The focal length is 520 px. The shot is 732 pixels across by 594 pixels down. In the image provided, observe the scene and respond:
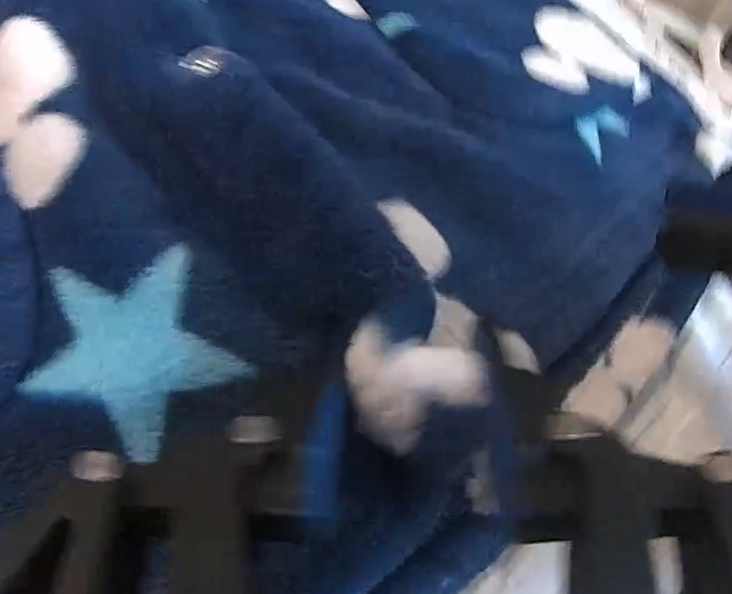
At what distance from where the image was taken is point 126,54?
13.7 cm

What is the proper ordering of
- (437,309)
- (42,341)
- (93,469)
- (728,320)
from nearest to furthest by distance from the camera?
(93,469) < (42,341) < (437,309) < (728,320)

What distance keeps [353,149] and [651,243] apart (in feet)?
0.356

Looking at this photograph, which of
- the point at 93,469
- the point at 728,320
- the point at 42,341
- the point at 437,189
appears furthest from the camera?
the point at 728,320

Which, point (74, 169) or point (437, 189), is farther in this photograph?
point (437, 189)

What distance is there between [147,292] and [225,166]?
0.126ft

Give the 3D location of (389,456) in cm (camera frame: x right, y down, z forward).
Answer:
(0.5, 3.7, 11.6)

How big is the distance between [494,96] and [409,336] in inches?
4.10

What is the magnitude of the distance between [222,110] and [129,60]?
42 millimetres

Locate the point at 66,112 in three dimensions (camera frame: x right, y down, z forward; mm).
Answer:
(-87, -48, 123)

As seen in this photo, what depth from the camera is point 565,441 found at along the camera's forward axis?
79 mm

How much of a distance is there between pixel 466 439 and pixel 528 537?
1.41 inches

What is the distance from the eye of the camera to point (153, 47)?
0.462 feet

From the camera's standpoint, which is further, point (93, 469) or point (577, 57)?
point (577, 57)

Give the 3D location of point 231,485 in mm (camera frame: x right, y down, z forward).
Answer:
(-20, 29, 73)

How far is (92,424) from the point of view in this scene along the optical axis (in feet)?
0.321

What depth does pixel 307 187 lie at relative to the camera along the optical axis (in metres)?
0.124

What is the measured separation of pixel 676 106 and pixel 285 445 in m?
0.229

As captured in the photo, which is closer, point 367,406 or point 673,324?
point 367,406

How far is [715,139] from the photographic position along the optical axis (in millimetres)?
194

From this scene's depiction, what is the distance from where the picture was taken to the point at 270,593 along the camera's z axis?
0.316ft

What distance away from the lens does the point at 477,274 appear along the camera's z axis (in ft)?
0.455

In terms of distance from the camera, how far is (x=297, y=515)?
0.230ft
